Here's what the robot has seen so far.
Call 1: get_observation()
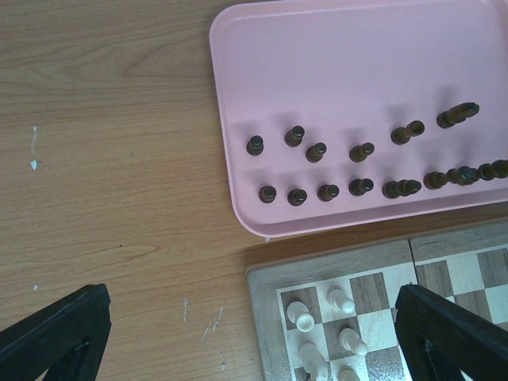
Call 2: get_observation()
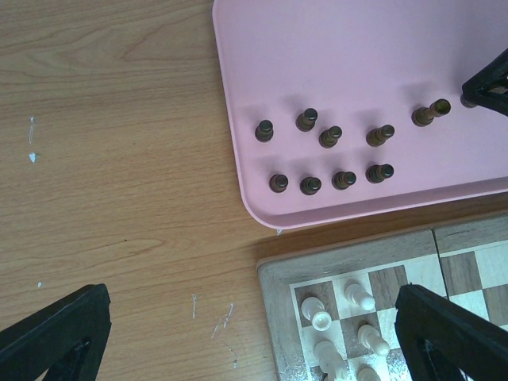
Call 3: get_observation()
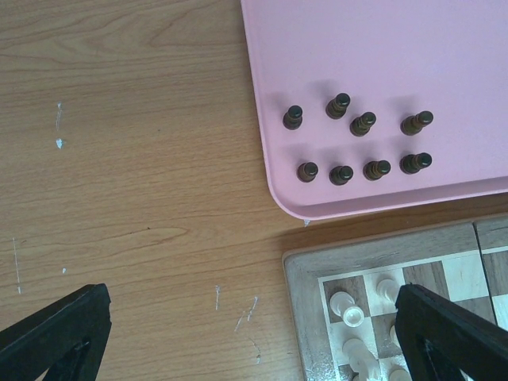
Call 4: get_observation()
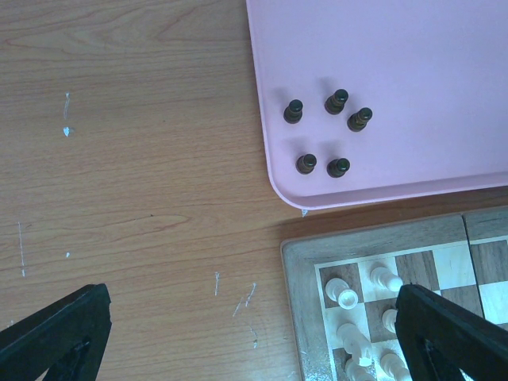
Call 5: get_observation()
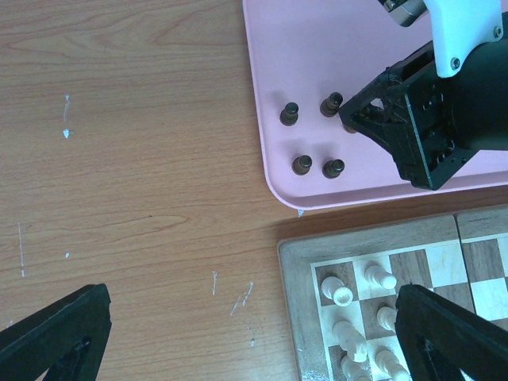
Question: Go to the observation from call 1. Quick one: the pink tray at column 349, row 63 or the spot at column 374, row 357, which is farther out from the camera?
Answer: the pink tray at column 349, row 63

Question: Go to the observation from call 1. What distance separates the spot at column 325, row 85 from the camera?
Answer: 29.9 centimeters

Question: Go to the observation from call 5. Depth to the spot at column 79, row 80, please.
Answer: 28.0 centimeters

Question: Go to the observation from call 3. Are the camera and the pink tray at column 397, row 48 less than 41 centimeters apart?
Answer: yes

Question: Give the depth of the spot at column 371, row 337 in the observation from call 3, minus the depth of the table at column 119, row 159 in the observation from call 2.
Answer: -4.1 centimeters

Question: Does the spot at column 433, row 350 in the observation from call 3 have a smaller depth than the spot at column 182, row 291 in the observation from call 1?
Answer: yes

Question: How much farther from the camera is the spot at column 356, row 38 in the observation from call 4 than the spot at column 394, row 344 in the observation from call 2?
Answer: 3.7 centimeters

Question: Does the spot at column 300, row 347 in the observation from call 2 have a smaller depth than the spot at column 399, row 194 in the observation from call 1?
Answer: yes

